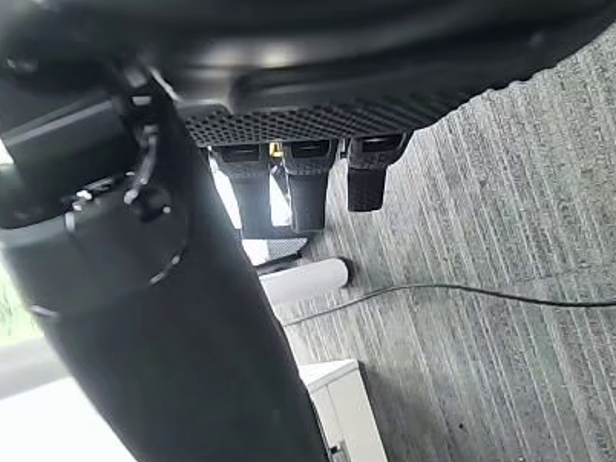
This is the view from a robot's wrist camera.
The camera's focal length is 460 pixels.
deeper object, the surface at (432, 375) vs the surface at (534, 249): surface at (432, 375)
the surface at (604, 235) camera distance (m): 0.67
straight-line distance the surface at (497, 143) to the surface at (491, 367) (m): 0.36
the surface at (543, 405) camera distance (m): 0.73
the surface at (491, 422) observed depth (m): 0.78
